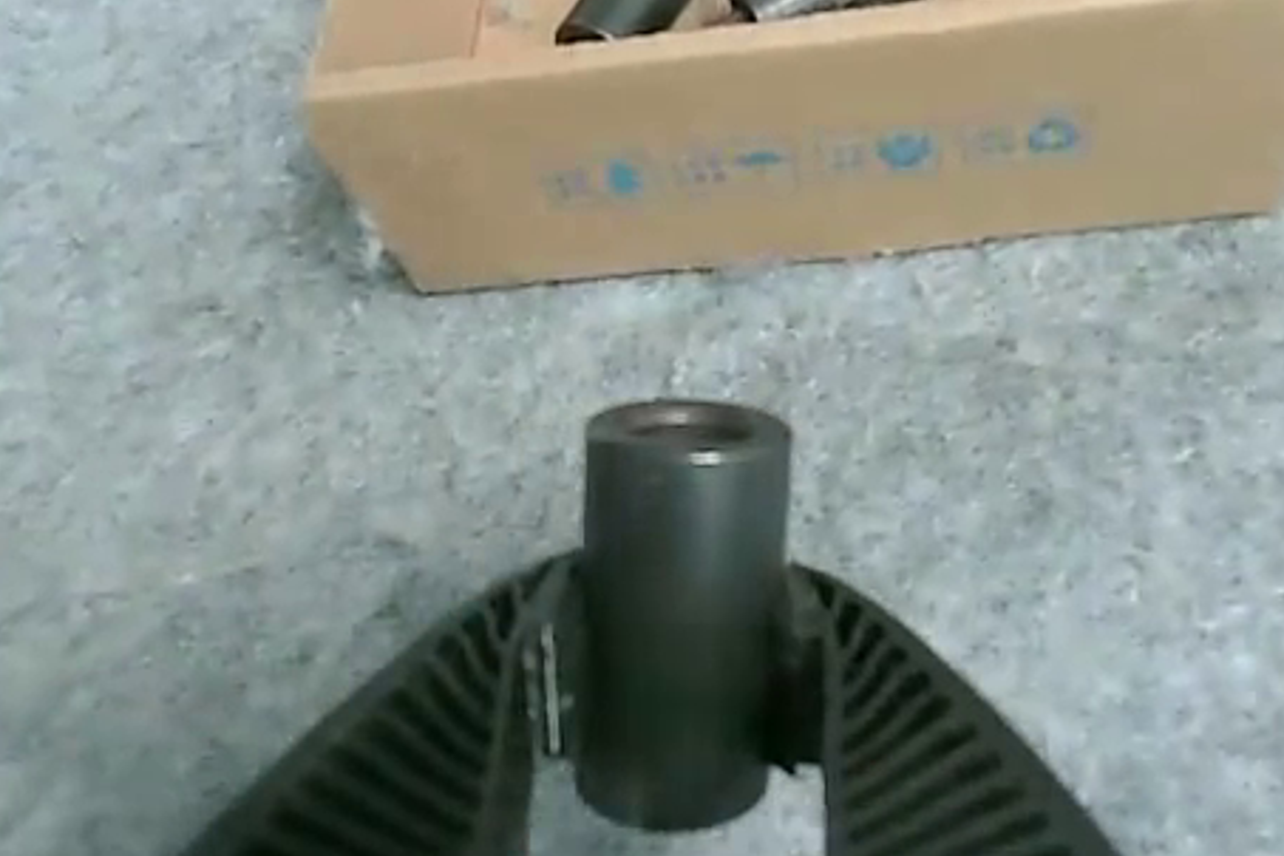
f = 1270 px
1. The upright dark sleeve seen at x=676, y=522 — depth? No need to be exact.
around 108 mm
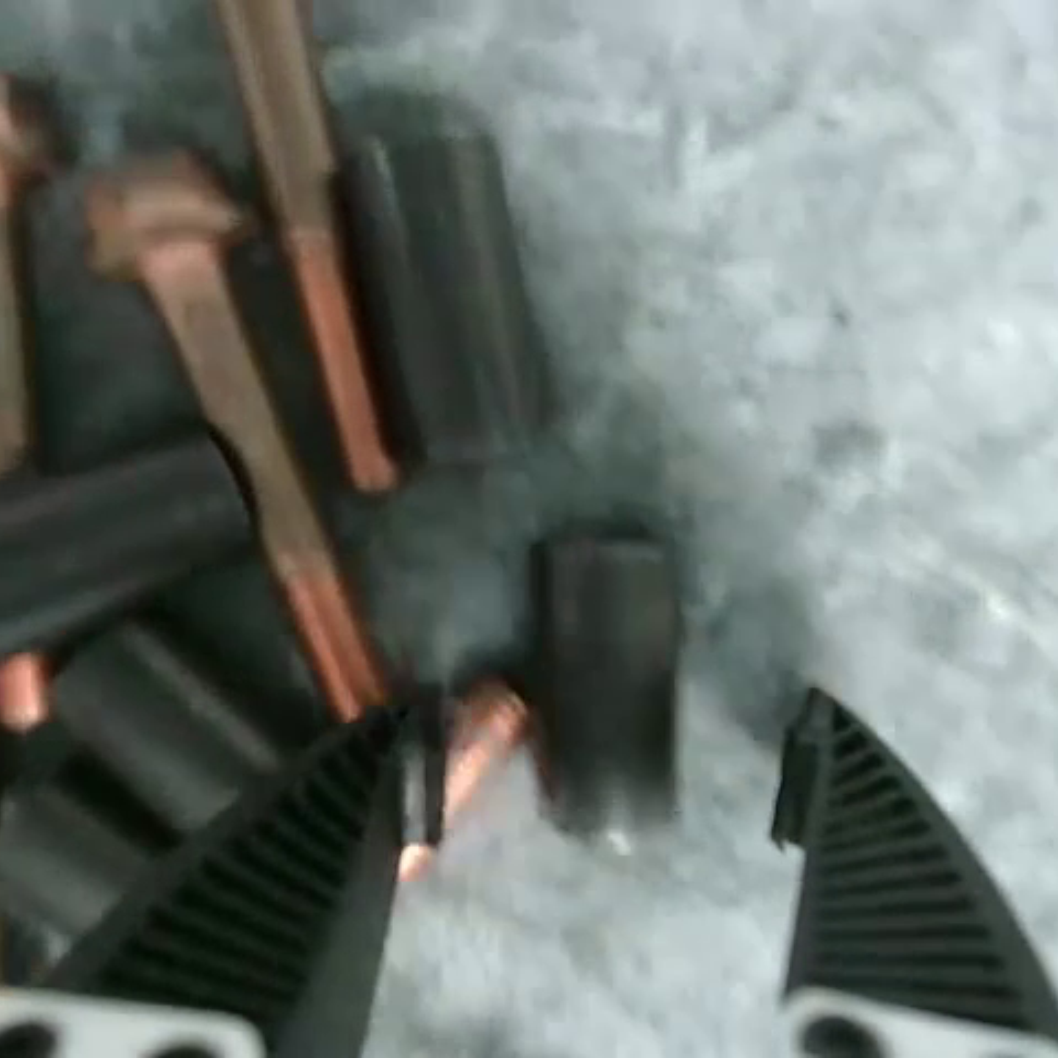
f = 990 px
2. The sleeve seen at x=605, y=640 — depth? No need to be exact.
around 114 mm
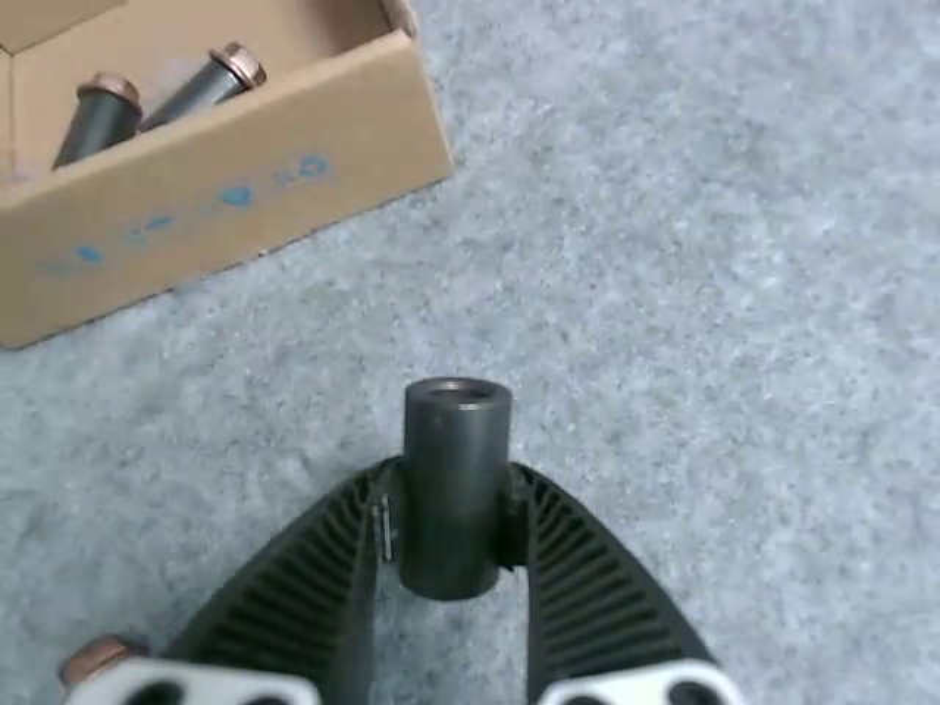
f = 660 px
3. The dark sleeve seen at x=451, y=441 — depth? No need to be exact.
around 107 mm
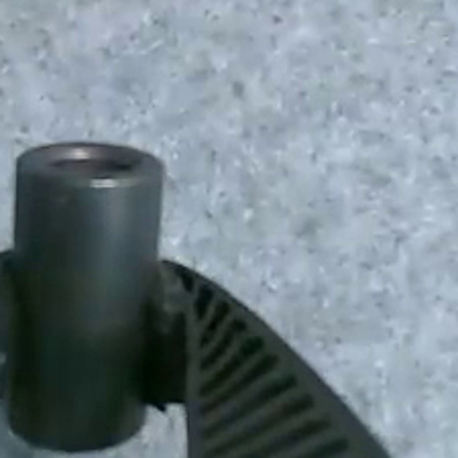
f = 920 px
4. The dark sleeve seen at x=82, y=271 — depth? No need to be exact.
around 115 mm
